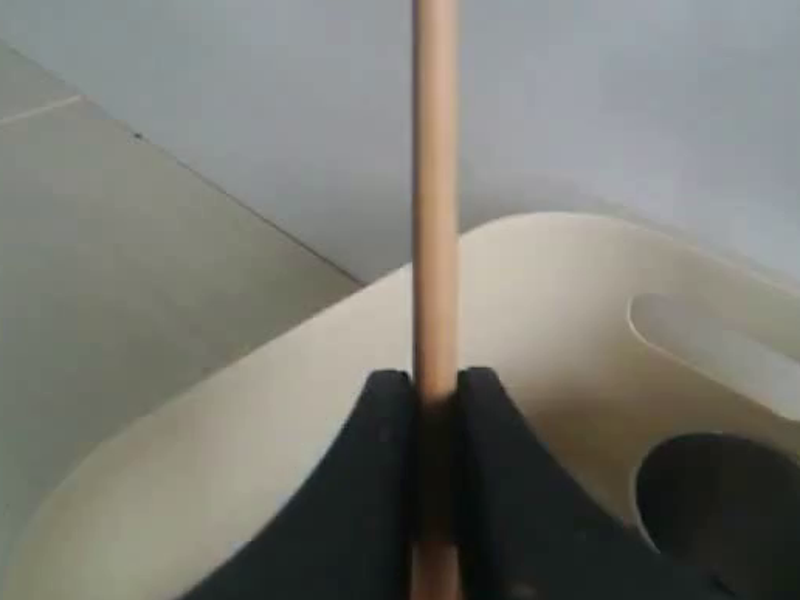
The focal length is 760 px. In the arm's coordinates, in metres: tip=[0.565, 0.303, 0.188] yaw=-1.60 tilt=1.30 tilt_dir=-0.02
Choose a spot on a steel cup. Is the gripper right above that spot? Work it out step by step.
Steel cup: at (751, 524)
Where the gripper would land: (431, 426)
Error right in the image ≈ 0.113 m
Error up in the image ≈ 0.078 m, after correcting for the viewing angle (in raw pixels, the point is below the landing spot)
Image right, in the arm's axes = (cos(yaw), sin(yaw)) = (cos(-1.60), sin(-1.60)) = (-0.029, -1.000)
Image up, in the arm's axes = (-sin(yaw), cos(yaw)) = (1.000, -0.029)
Move = error right · image right + error up · image up = 0.113 · (-0.029, -1.000) + 0.078 · (1.000, -0.029) = (0.075, -0.115) m
Target = tip + move = (0.565, 0.303) + (0.075, -0.115) = (0.640, 0.188) m
Distance to move = √(0.075² + (-0.115)²) = 0.137 m
Lined up (within 0.02 m)? 0.137 ≥ 0.02, so no
